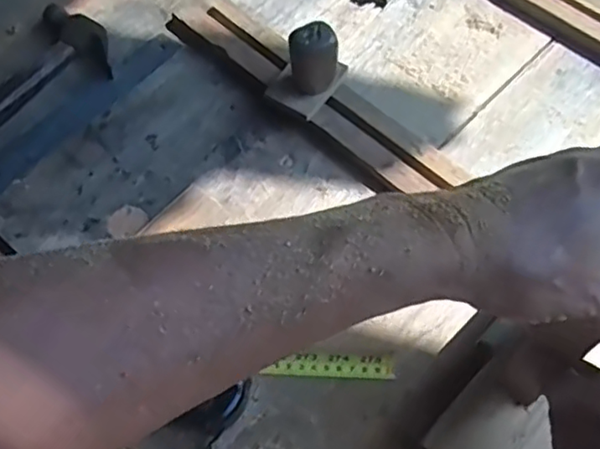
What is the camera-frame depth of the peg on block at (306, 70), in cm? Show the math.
Opposite edges: (332, 28), (286, 109)
Actual size across the line of sight ~ 8.8 cm
Apparent size = sqrt((332 - 286)**2 + (109 - 28)**2) = 93 px
Focal length ~ 620 px
Distance from the camera = focal length * actual size / apparent size = 620 * 8.8 / 93 = 58.7 cm
